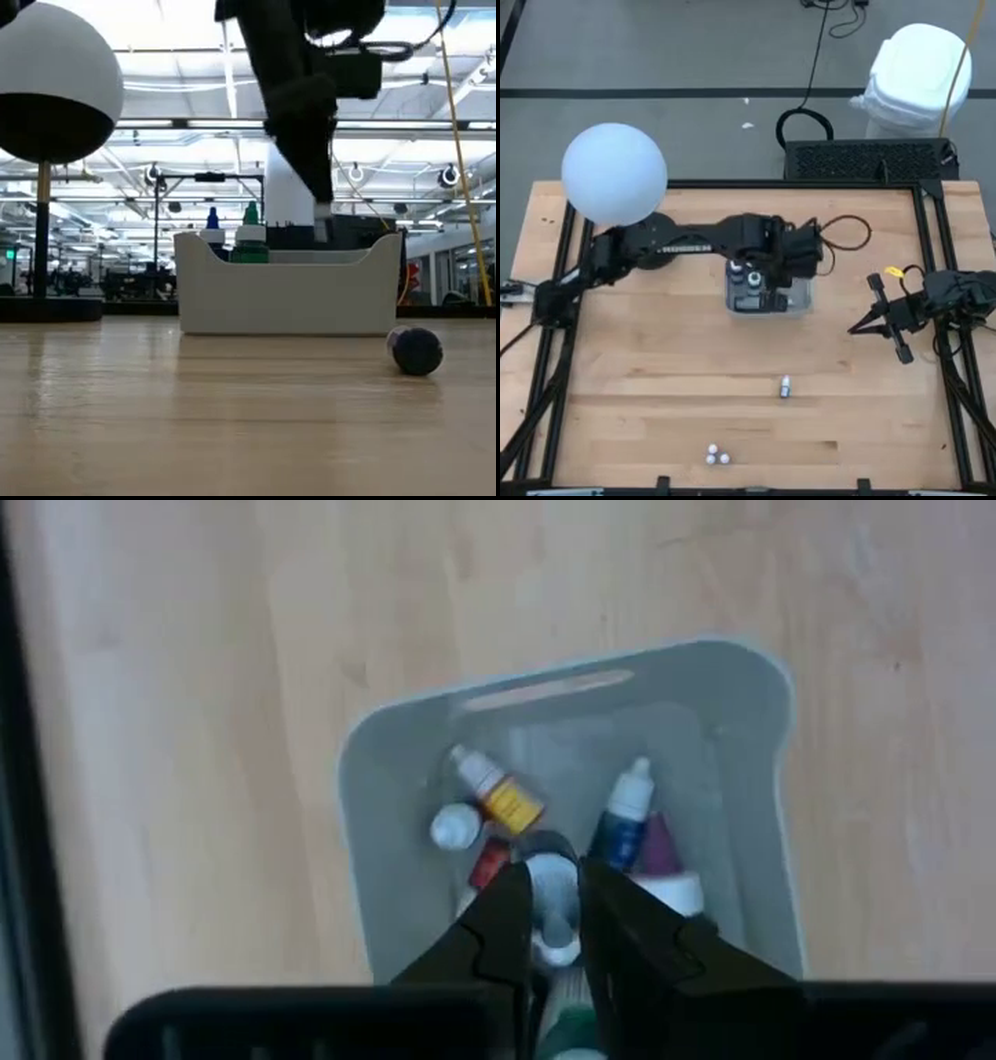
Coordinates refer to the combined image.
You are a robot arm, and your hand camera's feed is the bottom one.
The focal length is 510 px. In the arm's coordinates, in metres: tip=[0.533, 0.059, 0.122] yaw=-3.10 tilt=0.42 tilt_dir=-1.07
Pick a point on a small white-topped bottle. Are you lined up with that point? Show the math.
Small white-topped bottle: pixel (555, 944)
Going straight down, the gripper lands at: (549, 873)
Gap right in the image ~ 0.002 m
Gap up in the image ~ -0.013 m
Image right, in the arm's axes = (cos(yaw), sin(yaw)) = (cos(-3.10), sin(-3.10)) = (-0.999, -0.042)
Image up, in the arm's axes = (-sin(yaw), cos(yaw)) = (0.042, -0.999)
Move = gap right * image right + gap up * image up = 0.002 * (-0.999, -0.042) + (-0.013) * (0.042, -0.999) = (-0.003, 0.013) m
Target = tip + move = (0.533, 0.059) + (-0.003, 0.013) = (0.530, 0.072) m
Length of the move = sqrt((-0.003)**2 + 0.013**2) = 0.013 m
Lined up (within 0.02 m)? 0.013 < 0.02, so yes
